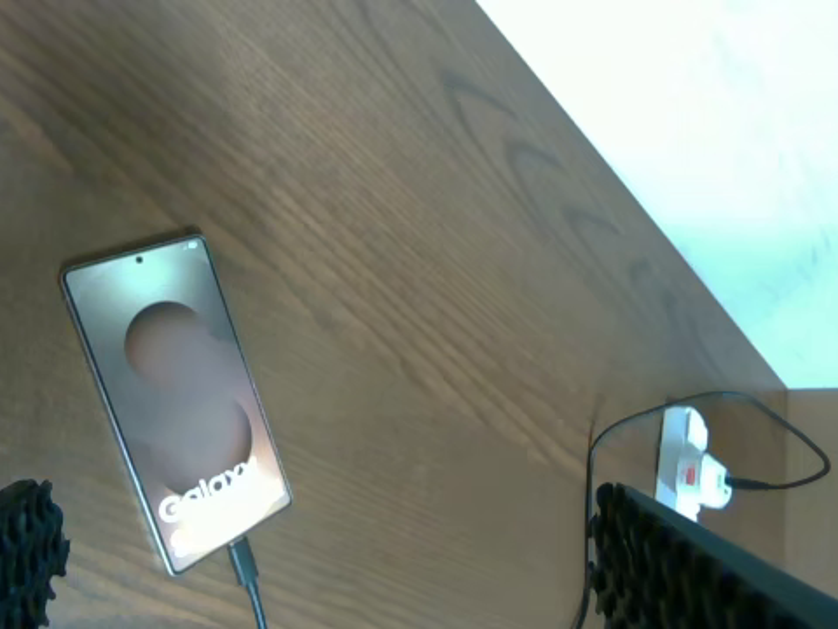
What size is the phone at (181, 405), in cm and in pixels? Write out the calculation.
Real span ≈ 16.0 cm
Edge pixels: (130, 252), (228, 542)
Span in pixels = √((228 - 130)² + (542 - 252)²) = 306 px
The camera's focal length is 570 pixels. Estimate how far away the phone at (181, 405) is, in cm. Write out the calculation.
Distance = focal length × real span / span in pixels = 570 × 16.0 / 306 = 29.8 cm
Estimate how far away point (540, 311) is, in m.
0.522
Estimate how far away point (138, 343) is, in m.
0.284
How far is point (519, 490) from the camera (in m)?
0.476
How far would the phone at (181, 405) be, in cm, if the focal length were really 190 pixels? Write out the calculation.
Distance = focal length × real span / span in pixels = 190 × 16.0 / 306 = 9.9 cm
